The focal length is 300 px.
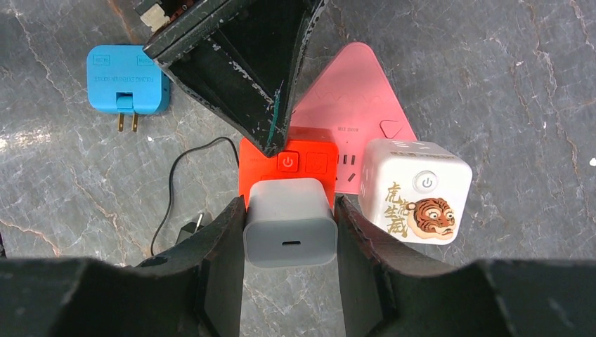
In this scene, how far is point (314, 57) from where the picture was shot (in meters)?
0.27

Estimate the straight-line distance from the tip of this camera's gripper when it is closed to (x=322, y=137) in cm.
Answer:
6.0

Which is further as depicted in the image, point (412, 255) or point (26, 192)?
point (26, 192)

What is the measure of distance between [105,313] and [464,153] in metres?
0.29

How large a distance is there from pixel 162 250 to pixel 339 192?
0.573 ft

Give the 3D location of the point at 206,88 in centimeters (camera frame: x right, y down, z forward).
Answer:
(-4.1, -3.7, 13.9)

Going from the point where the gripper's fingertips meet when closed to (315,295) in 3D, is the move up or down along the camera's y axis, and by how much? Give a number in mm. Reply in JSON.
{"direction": "down", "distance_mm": 102}

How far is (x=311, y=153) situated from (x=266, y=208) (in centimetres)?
5.4

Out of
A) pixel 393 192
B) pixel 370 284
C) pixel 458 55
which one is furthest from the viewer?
pixel 458 55

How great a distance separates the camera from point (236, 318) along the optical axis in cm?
11.0

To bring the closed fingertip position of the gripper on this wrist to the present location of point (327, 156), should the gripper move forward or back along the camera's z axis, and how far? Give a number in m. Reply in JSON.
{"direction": "forward", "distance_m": 0.030}

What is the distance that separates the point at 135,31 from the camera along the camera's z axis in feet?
0.88

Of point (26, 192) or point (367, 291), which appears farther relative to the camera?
point (26, 192)

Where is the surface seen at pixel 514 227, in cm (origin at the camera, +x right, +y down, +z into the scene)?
(19.9, 5.3, 27.6)

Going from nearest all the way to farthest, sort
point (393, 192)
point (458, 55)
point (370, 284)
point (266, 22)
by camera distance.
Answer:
point (370, 284) → point (266, 22) → point (393, 192) → point (458, 55)

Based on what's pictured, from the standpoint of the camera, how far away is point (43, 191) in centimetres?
28.1

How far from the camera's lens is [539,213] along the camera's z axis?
0.27 meters

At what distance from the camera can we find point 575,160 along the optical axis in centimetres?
27.0

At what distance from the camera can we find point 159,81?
256mm

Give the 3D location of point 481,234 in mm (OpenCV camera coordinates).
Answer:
(169, 60, 277)

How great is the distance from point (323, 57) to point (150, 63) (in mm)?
148

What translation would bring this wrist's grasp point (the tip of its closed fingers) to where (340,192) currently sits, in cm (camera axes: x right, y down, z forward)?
(3.7, 0.2, 9.8)

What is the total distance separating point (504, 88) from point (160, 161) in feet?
1.03

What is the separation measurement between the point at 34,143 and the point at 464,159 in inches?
15.48

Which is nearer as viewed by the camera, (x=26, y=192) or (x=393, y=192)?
(x=393, y=192)

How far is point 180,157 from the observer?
0.905 feet

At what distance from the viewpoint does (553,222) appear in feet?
0.90
